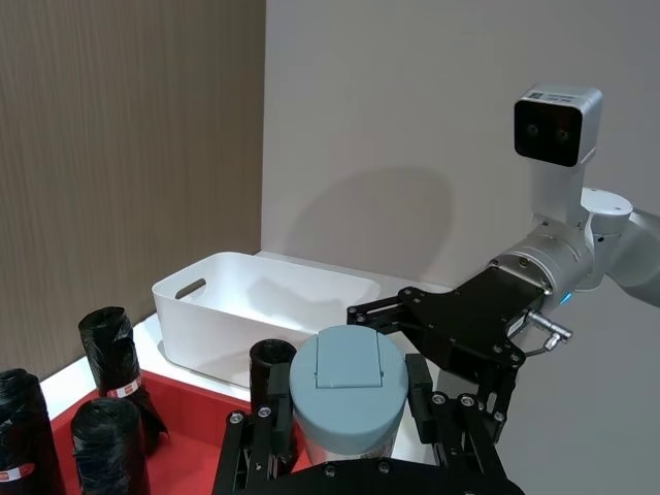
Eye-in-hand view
the spot at (x=498, y=187) depth (inches) ... 33.2
the spot at (x=179, y=56) depth (inches) ... 26.4
the spot at (x=118, y=341) depth (inches) ... 14.7
the spot at (x=176, y=145) depth (inches) ... 27.6
the spot at (x=629, y=112) depth (inches) ... 29.1
